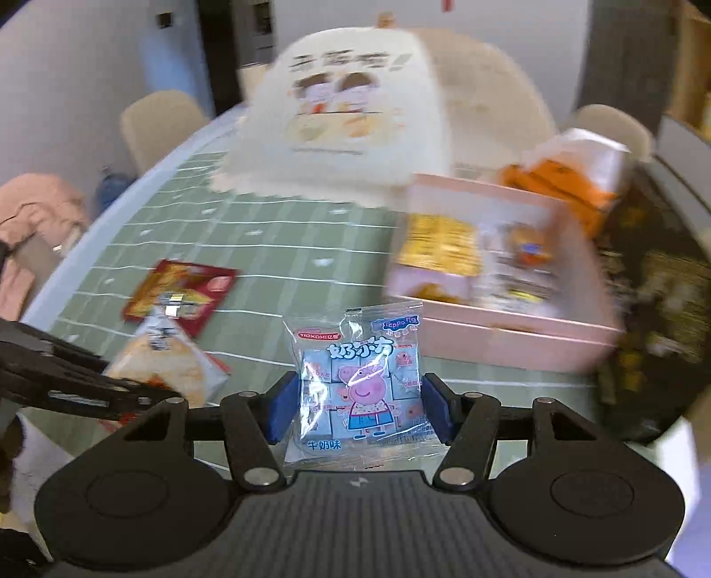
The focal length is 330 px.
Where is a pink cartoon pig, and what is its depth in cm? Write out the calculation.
Location: (366, 384)
Endpoints: (360, 367), (371, 428)
Size in pixels = √((371 - 360)² + (428 - 367)²) = 62 px
Physical size ≈ 2.6 cm
Depth = focal length × physical size / size in pixels = 330 × 2.6 / 62 = 13.8 cm
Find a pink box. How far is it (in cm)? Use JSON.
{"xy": [573, 340], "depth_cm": 22.3}
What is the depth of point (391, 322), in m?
0.150
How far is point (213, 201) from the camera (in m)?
0.459
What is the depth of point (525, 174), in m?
0.364
